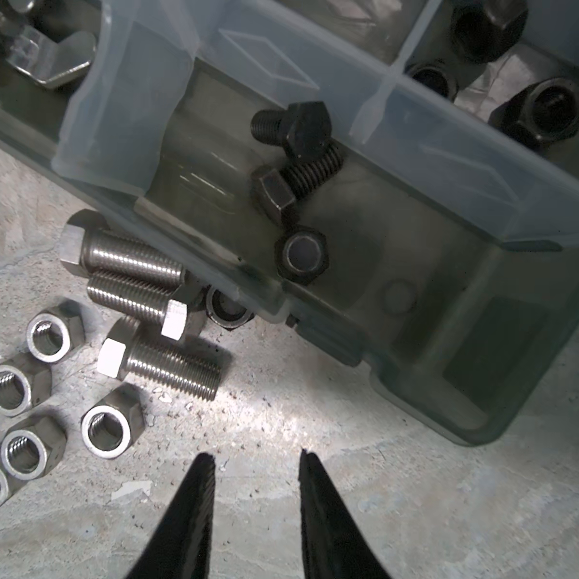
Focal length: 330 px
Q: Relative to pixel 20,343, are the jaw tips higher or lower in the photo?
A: lower
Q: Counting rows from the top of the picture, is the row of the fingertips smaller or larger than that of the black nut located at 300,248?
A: larger
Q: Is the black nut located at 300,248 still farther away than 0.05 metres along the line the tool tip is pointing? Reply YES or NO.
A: NO
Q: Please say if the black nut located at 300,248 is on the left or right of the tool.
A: right
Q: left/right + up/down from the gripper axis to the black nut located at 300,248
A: right by 0.017 metres, then up by 0.050 metres
